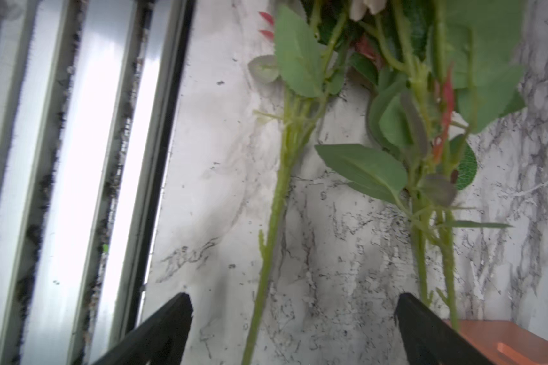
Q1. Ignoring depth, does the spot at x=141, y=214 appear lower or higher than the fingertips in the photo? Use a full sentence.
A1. The spot at x=141, y=214 is higher in the photo.

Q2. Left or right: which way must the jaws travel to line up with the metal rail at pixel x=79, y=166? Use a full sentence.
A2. Relative to the gripper, the metal rail at pixel x=79, y=166 is on the left.

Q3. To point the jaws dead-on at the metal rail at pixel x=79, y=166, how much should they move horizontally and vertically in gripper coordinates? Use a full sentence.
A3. The in-plane displacement from the gripper axis to the metal rail at pixel x=79, y=166 amounts to 4.8 inches to the left and 1.7 inches up.

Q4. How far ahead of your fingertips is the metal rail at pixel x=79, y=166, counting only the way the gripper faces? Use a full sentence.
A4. The axial distance from the jaws to the metal rail at pixel x=79, y=166 is 1.9 inches.

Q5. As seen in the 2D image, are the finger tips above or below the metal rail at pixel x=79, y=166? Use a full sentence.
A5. In the 2D image, the finger tips are below the metal rail at pixel x=79, y=166.

